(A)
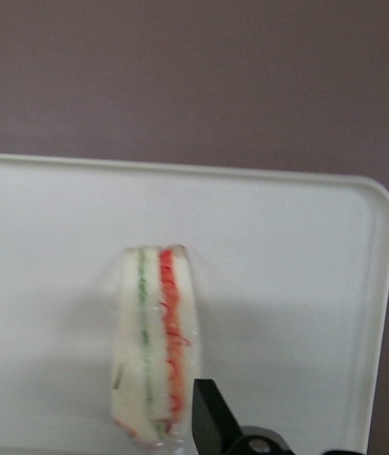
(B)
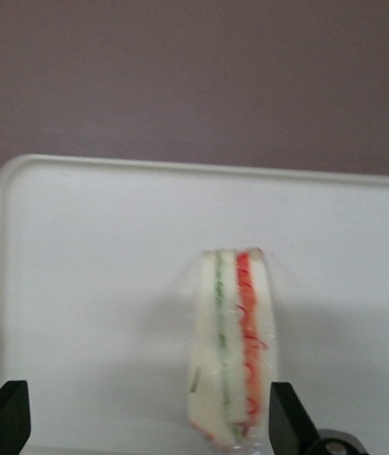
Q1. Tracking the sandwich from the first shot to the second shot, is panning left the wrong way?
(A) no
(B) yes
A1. B

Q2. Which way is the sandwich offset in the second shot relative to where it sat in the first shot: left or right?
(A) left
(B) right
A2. B

